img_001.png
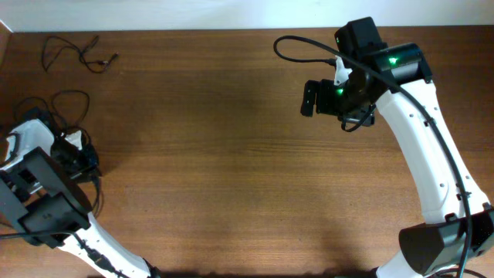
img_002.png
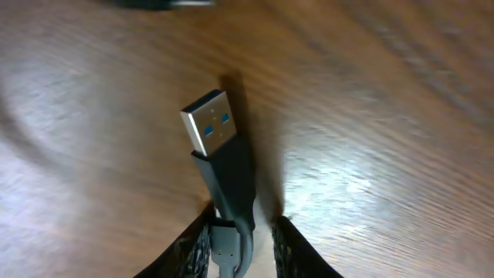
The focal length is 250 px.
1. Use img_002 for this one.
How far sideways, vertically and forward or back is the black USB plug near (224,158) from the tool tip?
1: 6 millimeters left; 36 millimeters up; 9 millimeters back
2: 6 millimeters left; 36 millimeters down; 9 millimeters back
1
